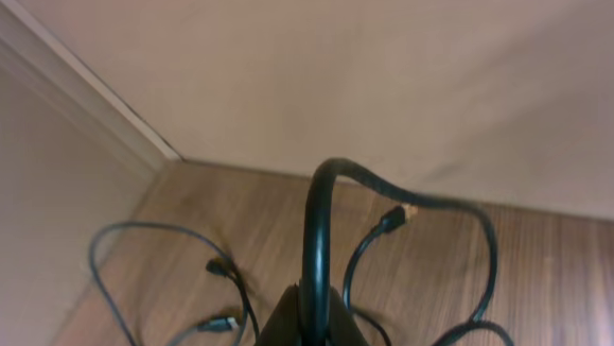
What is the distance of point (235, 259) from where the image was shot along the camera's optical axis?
1.496 ft

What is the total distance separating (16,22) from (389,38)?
1.411 feet

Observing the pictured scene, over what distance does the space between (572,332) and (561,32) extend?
0.262m

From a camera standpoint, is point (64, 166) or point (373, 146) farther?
point (64, 166)

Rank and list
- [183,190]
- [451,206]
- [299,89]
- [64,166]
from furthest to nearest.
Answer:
[183,190], [64,166], [451,206], [299,89]

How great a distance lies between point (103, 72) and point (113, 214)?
0.742 feet

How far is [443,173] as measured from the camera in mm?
347

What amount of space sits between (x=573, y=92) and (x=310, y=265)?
0.239m

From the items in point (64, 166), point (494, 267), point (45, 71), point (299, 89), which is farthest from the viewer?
point (64, 166)

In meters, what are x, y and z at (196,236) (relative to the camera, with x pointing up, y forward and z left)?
(-0.092, 0.499, 0.160)

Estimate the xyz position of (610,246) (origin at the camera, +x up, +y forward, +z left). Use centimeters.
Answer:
(-7.1, 32.3, -29.3)

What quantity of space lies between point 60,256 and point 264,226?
29.1cm

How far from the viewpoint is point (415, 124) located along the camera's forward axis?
29.8cm

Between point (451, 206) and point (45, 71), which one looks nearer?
point (451, 206)

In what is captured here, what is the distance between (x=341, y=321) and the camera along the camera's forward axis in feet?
0.230

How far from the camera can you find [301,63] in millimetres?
286

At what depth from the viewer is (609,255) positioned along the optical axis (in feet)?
1.048

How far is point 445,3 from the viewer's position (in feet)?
0.664

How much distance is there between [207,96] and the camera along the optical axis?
382 millimetres

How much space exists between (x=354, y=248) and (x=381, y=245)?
0.032 m

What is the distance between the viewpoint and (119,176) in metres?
0.540

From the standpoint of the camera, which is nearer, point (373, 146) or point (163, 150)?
point (373, 146)

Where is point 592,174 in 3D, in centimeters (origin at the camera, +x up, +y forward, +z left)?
(-0.1, 27.1, -23.0)
